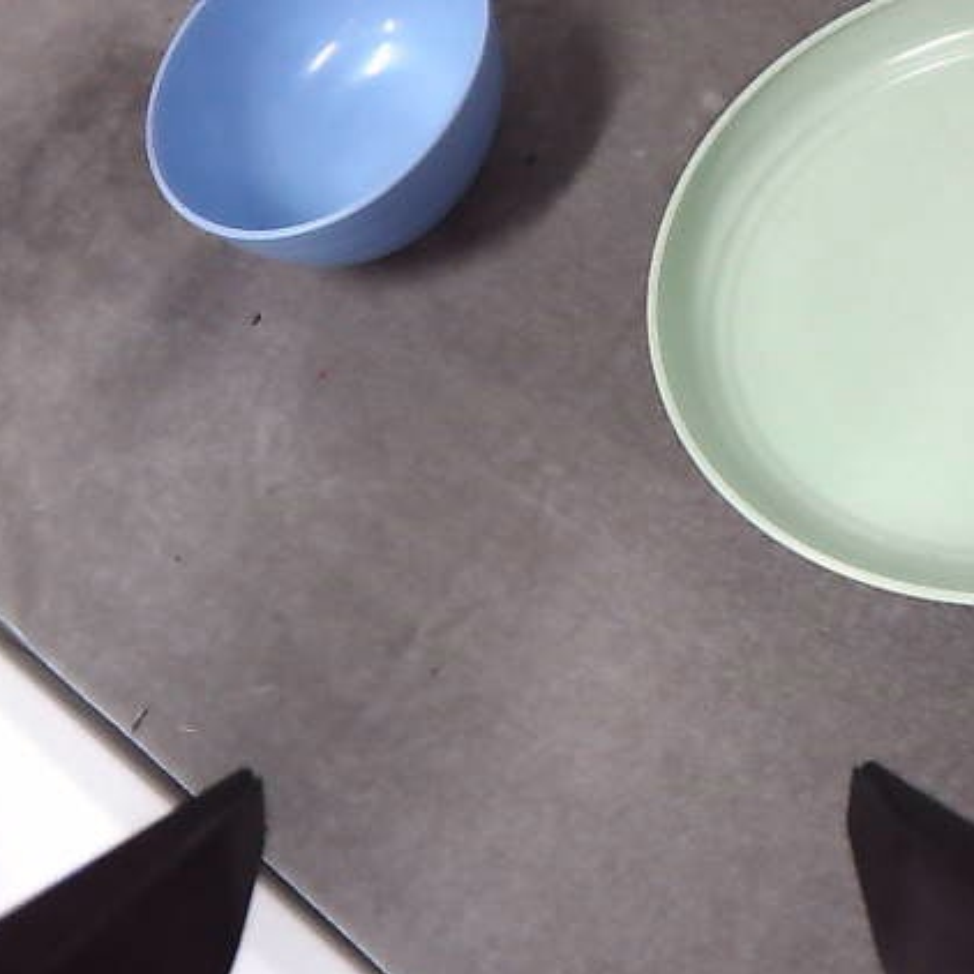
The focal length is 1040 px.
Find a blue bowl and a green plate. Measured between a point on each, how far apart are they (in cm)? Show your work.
Blue bowl: pixel (319, 128), depth: about 41.7 cm
Green plate: pixel (965, 264), depth: about 31.3 cm
Gap across the image: about 23.2 cm
Depth gap = 41.7 - 31.3 = 10.4 cm
Distance = sqrt(gap across the image^2 + depth gap^2) = sqrt(23.2^2 + 10.4^2) = 25.4 cm
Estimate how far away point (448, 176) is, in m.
0.349
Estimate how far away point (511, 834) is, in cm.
31.1
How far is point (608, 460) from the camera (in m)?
0.337
